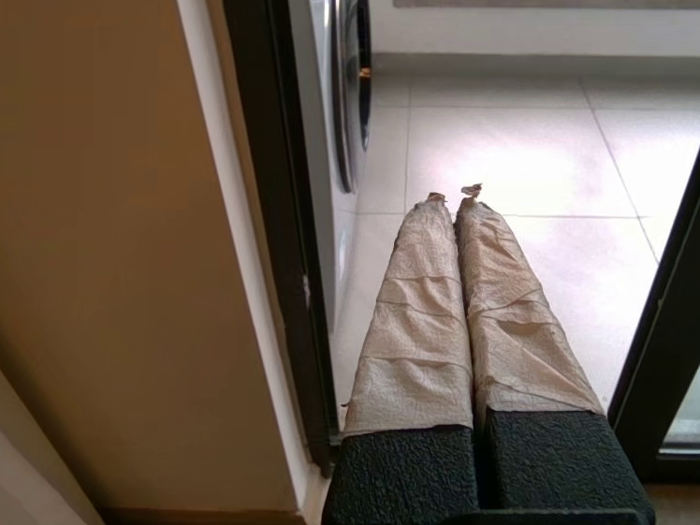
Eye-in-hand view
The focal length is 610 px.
Could you tell me how far apart the wall-side jamb at [262, 188] and the point at [272, 101] really are? Answer in meters. Round it. Digits only. 0.1
What's the depth to the point at [525, 102]? Answer in meters. Round it. Digits only. 2.0
what's the real distance the point at [383, 182] to the point at [600, 284]
Answer in meters. Round it. Digits only. 0.7
